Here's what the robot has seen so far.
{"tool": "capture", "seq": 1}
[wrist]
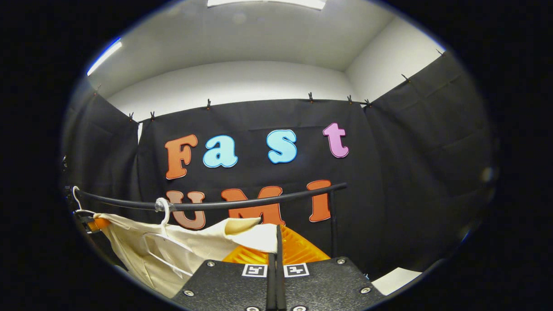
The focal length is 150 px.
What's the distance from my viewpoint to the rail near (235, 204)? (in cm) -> Its depth is about 27.3 centimeters.
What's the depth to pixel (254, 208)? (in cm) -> 81.9 centimeters from the camera.
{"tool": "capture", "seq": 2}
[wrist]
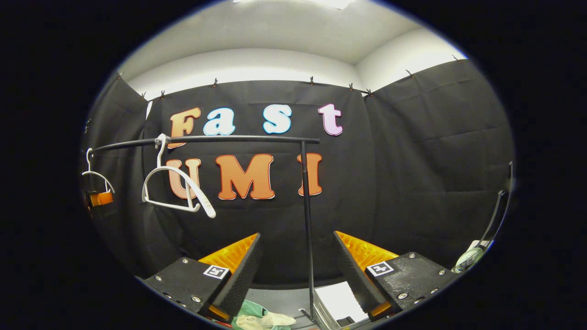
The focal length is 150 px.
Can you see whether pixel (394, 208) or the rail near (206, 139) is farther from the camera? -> That would be pixel (394, 208).
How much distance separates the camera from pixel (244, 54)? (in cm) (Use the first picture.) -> Estimated at 159.5 centimeters.
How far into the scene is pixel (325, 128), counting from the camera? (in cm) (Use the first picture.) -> I'd estimate 101.6 centimeters.
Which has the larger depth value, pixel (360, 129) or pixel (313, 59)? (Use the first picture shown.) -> The more distant is pixel (313, 59).
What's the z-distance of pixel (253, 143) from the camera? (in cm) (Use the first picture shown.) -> 94.4 centimeters or so.
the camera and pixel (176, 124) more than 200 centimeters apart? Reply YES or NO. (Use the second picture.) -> NO.
